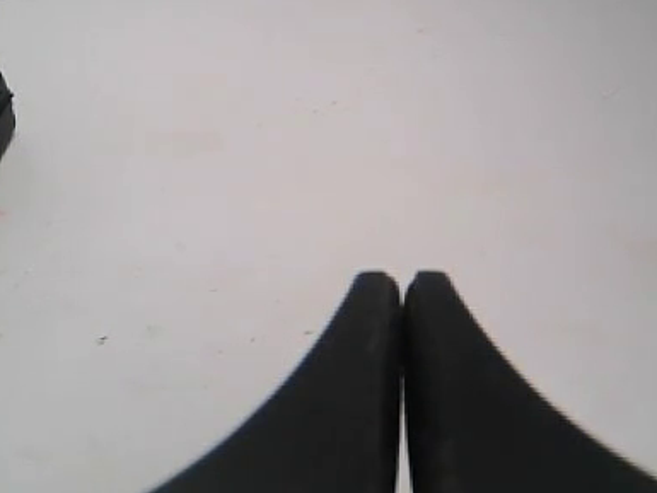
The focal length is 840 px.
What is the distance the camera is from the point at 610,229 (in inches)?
15.70

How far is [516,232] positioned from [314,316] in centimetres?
10.7

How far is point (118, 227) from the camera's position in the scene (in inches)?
17.22

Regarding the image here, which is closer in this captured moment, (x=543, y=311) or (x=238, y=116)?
(x=543, y=311)

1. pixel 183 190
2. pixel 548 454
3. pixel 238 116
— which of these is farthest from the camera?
pixel 238 116

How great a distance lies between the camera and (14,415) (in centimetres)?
35.4

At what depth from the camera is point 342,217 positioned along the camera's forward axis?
42.6cm

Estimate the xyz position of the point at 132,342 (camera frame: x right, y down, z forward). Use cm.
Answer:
(-8.4, 4.0, 37.7)

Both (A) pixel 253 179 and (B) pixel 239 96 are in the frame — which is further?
(B) pixel 239 96

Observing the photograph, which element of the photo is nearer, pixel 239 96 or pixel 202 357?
pixel 202 357

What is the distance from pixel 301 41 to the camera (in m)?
0.574

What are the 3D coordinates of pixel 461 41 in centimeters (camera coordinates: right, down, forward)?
(9.0, -13.8, 55.4)

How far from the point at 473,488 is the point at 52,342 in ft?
1.122

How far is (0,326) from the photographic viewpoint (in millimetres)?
392

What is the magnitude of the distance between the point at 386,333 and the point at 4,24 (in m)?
0.612

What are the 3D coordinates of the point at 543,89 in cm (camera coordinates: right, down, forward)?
(13.1, -9.5, 49.8)

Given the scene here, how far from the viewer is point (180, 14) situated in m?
0.623

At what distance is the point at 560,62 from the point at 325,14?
0.591ft

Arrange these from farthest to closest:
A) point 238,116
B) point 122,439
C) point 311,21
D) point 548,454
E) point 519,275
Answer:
point 311,21, point 238,116, point 519,275, point 122,439, point 548,454

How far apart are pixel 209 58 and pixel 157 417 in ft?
0.963

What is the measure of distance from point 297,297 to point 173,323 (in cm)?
5.5

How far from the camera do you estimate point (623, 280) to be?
0.372m

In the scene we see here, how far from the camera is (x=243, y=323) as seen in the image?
0.378 metres
